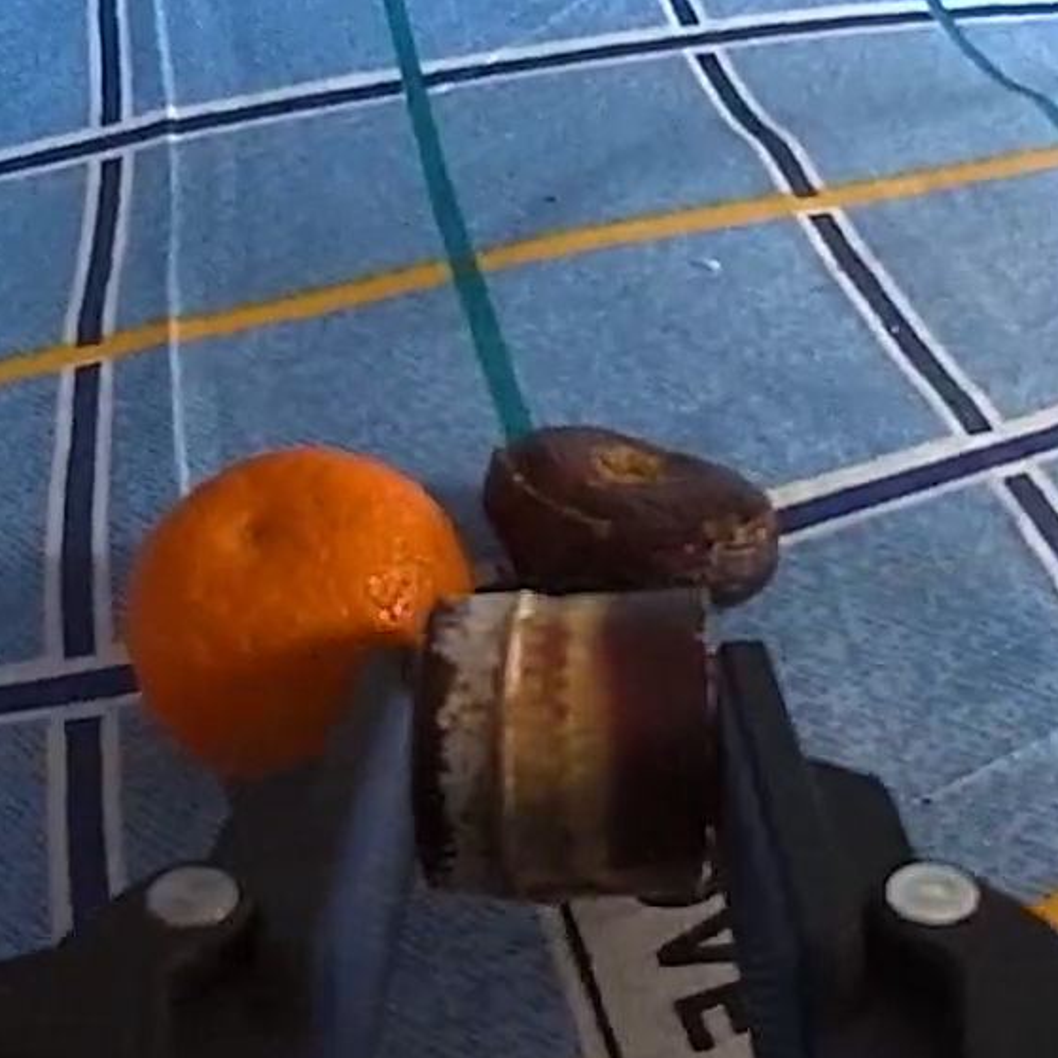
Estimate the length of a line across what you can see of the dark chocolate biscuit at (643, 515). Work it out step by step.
True size: about 4.0 cm
Edges: (482, 501), (778, 528)
Size in the image = sqrt((778 - 482)^2 + (528 - 501)^2) = 297 px
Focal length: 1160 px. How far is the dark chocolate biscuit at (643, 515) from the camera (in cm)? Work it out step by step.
Distance from the camera = focal length * true size / size in the image = 1160 * 4.0 / 297 = 15.6 cm
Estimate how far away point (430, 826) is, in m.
0.106
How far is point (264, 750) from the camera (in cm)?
13.0
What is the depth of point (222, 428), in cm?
19.9
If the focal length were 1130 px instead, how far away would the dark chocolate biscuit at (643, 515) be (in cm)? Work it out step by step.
Distance from the camera = focal length * true size / size in the image = 1130 * 4.0 / 297 = 15.2 cm
